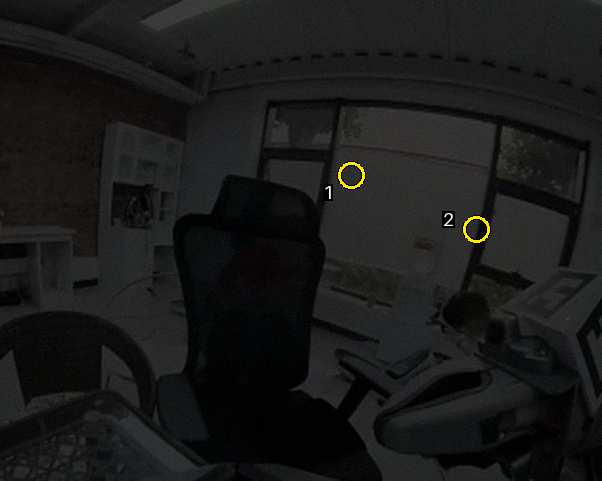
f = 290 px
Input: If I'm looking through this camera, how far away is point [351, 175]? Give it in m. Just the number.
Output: 3.44
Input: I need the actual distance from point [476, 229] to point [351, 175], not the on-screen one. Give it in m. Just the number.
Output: 1.42
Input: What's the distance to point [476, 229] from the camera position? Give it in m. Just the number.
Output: 2.86
